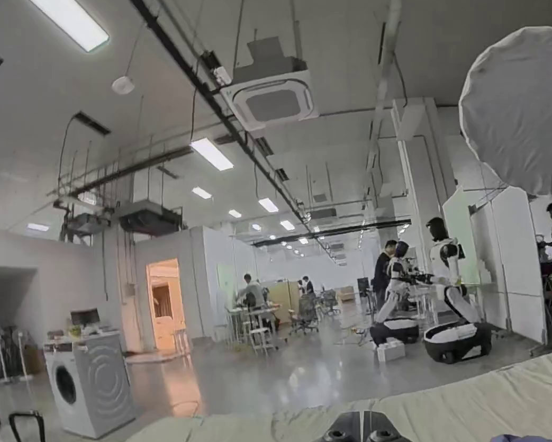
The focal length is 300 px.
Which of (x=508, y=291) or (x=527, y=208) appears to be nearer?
(x=527, y=208)

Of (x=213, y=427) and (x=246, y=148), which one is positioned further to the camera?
(x=246, y=148)

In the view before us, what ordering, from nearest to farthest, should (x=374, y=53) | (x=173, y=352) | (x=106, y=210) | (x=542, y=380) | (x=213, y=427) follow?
(x=542, y=380)
(x=213, y=427)
(x=374, y=53)
(x=173, y=352)
(x=106, y=210)

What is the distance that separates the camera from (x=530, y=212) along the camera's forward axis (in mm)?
2159

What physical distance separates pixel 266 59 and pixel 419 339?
17.811ft

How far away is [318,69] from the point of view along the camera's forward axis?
5.69 meters

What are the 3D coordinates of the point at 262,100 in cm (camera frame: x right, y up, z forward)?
(-22.8, 146.8, 359.6)

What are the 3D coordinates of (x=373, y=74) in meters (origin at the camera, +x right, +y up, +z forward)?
(1.832, 3.166, 5.762)

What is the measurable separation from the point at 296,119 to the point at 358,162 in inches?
195.86

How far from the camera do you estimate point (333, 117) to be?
7260 millimetres

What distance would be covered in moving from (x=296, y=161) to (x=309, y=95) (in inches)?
214.44

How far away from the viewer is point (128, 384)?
95.17 inches

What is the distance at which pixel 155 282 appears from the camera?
7.90 metres

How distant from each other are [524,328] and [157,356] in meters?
6.76

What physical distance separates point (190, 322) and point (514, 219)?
7.16 meters

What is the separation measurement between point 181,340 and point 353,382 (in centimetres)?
524.4

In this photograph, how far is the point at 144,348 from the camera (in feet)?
23.85

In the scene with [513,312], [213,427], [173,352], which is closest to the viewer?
[213,427]

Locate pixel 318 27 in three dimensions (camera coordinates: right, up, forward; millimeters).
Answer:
(487, 3382, 4636)

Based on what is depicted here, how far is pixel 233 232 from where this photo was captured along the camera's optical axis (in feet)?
28.67

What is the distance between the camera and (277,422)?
968mm

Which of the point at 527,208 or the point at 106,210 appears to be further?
the point at 106,210

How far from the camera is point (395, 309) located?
170.89 inches
